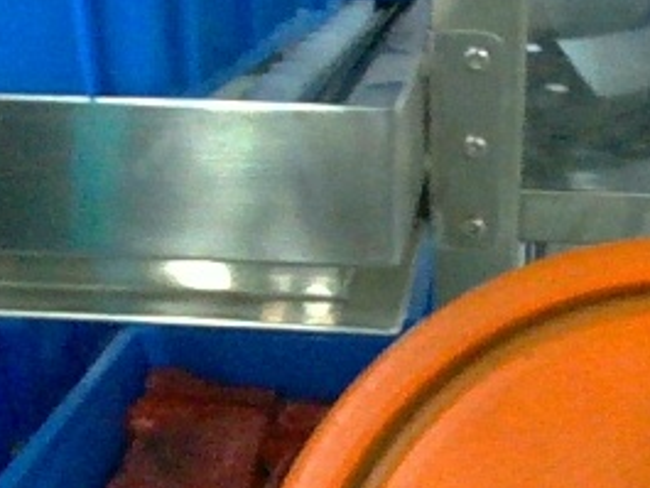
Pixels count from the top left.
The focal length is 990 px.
Can you estimate how far the spot at column 116, row 23 is from the spot at column 560, row 15?
A. 63.7 cm B. 37.1 cm

A

I'd like to know the distance between the spot at column 486, row 244 and the spot at column 462, row 158.
A. 5.7 cm B. 3.0 cm

A

whether the spot at column 158, row 403 is farther from the viewer than the spot at column 462, row 158
A. Yes B. No

A

